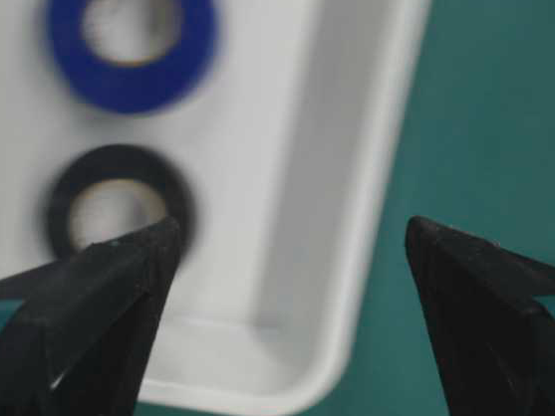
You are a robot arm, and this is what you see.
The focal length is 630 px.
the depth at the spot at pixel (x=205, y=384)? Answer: I'd say 26.0 cm.
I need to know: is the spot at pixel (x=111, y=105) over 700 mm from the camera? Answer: No
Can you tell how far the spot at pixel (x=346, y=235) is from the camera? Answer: It's 24.9 cm away.
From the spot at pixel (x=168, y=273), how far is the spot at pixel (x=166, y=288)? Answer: Just about 0.4 cm.
